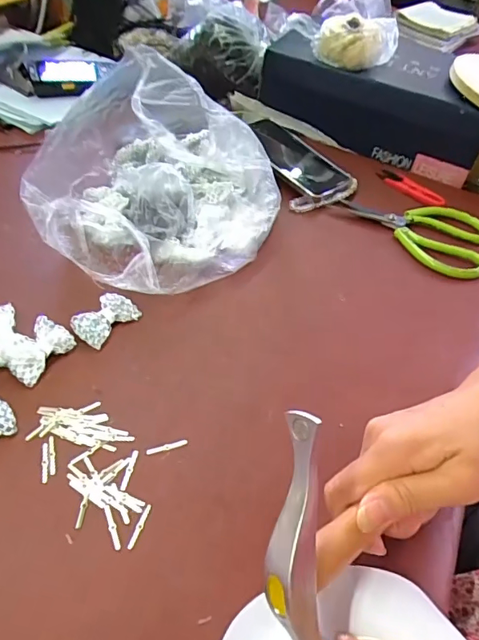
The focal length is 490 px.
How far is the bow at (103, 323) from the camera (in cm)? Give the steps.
Edge pixels: (79, 338), (130, 299)
Actual size ≈ 5.6 cm
Apparent size = √((130 - 79)² + (338 - 299)²) = 64 px
Distance = focal length · actual size / apparent size = 490 · 5.6 / 64 = 42.9 cm
